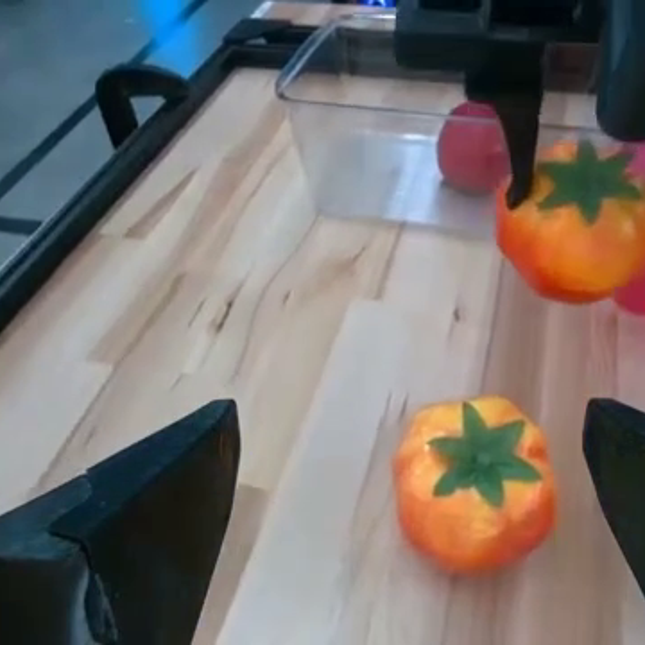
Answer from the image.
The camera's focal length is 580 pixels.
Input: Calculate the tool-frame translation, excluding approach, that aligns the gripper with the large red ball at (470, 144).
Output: right by 6.1 cm; up by 4.0 cm
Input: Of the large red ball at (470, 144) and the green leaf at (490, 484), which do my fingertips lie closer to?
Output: the green leaf
